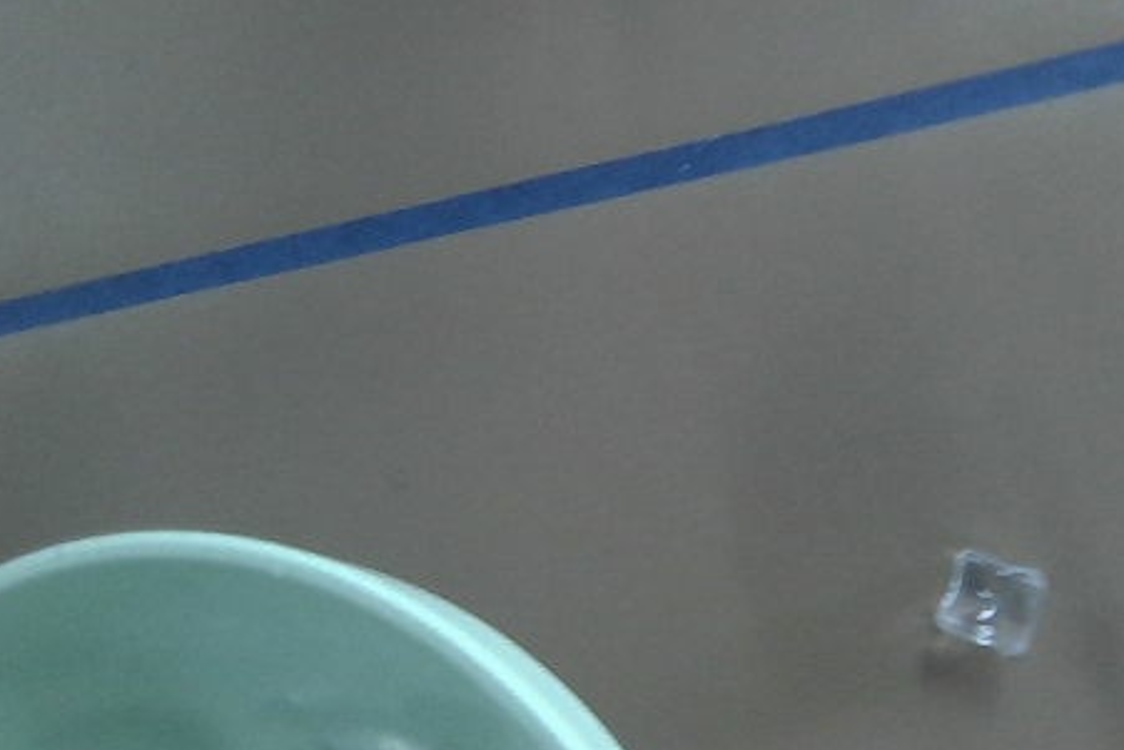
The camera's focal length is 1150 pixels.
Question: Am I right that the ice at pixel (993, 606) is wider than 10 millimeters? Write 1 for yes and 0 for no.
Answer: 1

